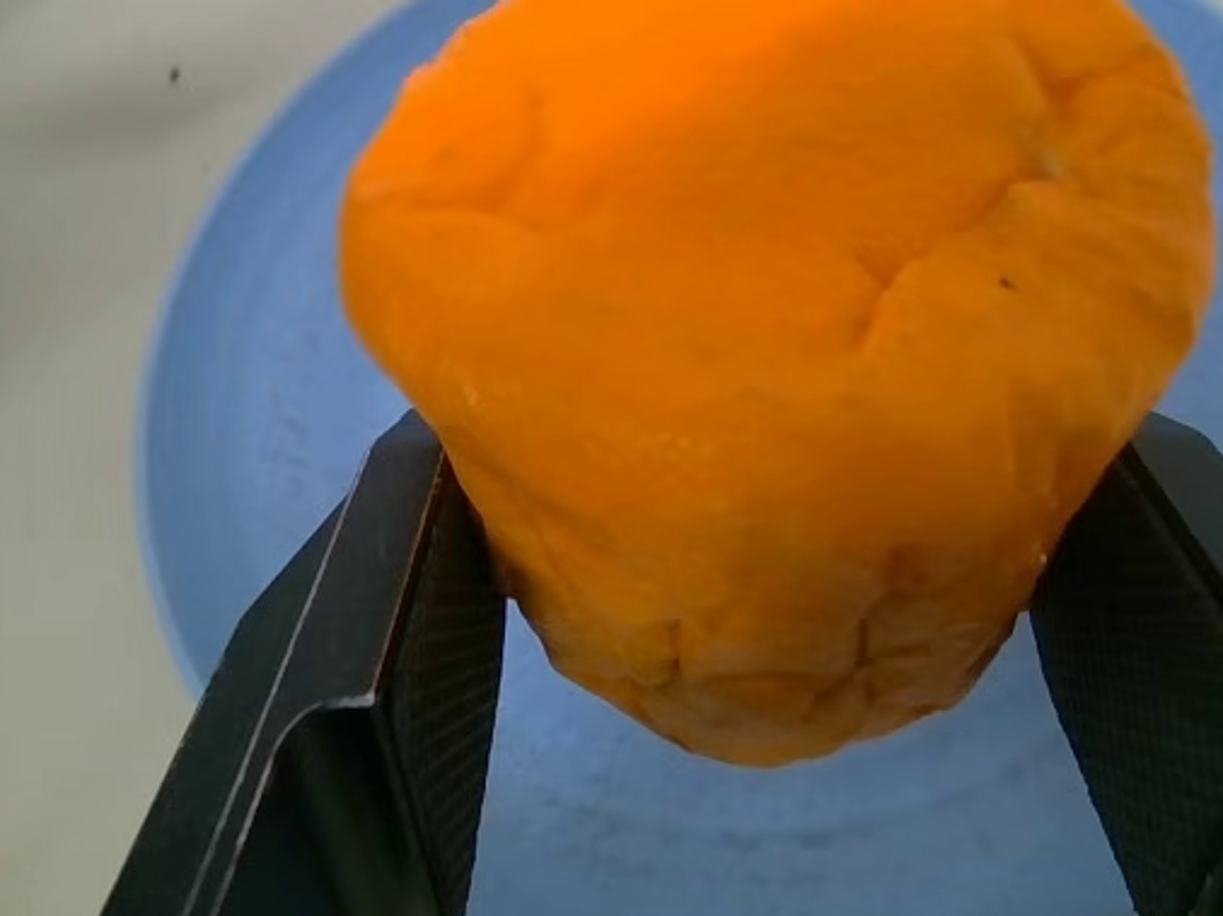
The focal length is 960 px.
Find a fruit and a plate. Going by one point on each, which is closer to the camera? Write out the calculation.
Fruit: at (779, 298), depth ~ 6.0 cm
Plate: at (235, 421), depth ~ 17.0 cm
Comparison: 6.0 < 17.0
Answer: fruit
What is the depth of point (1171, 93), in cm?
7.0
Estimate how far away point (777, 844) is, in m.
0.123
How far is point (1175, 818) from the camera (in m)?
0.067
